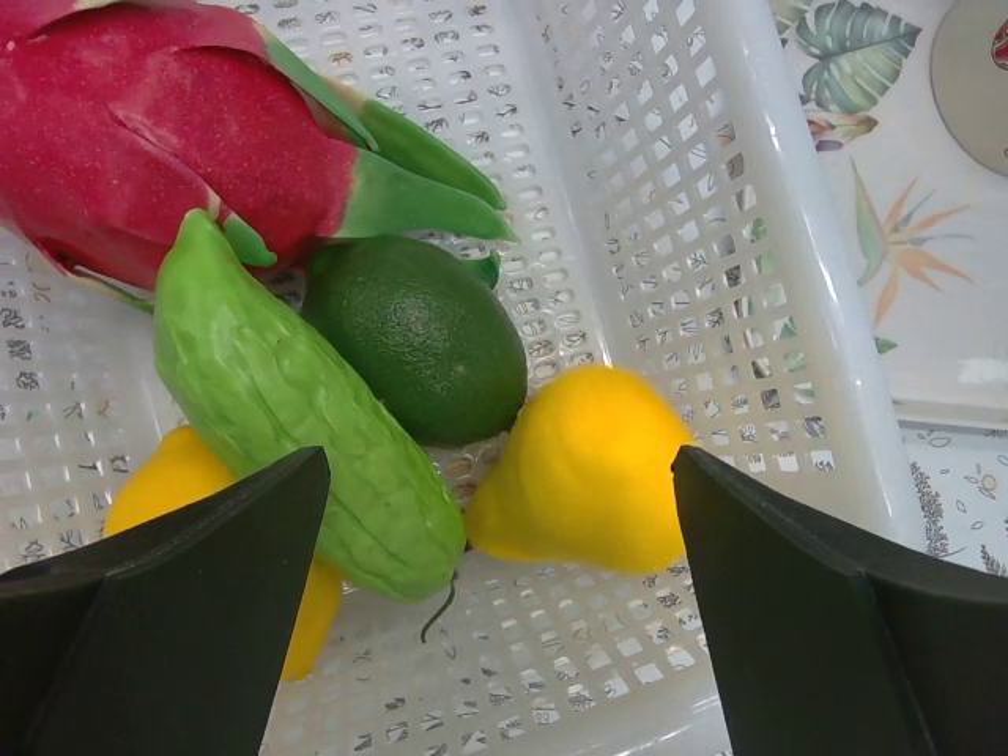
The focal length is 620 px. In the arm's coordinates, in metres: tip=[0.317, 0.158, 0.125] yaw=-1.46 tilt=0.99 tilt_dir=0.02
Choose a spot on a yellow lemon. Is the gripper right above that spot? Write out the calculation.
Yellow lemon: pixel (578, 487)
Spot straight below the gripper: (469, 460)
Gap right in the image ≈ 0.028 m
Gap up in the image ≈ -0.008 m
Image right, in the arm's axes = (cos(yaw), sin(yaw)) = (cos(-1.46), sin(-1.46)) = (0.111, -0.994)
Image up, in the arm's axes = (-sin(yaw), cos(yaw)) = (0.994, 0.111)
Move = gap right × image right + gap up × image up = 0.028 × (0.111, -0.994) + (-0.008) × (0.994, 0.111) = (-0.005, -0.029) m
Target = tip + move = (0.317, 0.158) + (-0.005, -0.029) = (0.312, 0.129) m
Distance to move = √((-0.005)² + (-0.029)²) = 0.029 m
Lined up (within 0.02 m)? 0.029 ≥ 0.02, so no
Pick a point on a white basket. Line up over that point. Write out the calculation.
White basket: pixel (635, 125)
Spot straight below the gripper: (469, 460)
Gap right in the image ≈ 0.057 m
Gap up in the image ≈ 0.122 m
Image right, in the arm's axes = (cos(yaw), sin(yaw)) = (cos(-1.46), sin(-1.46)) = (0.111, -0.994)
Image up, in the arm's axes = (-sin(yaw), cos(yaw)) = (0.994, 0.111)
Move = gap right × image right + gap up × image up = 0.057 × (0.111, -0.994) + 0.122 × (0.994, 0.111) = (0.128, -0.043) m
Target = tip + move = (0.317, 0.158) + (0.128, -0.043) = (0.445, 0.115) m
Distance to move = √(0.128² + (-0.043)²) = 0.135 m
Already lined up (within 0.02 m)? 0.135 ≥ 0.02, so no
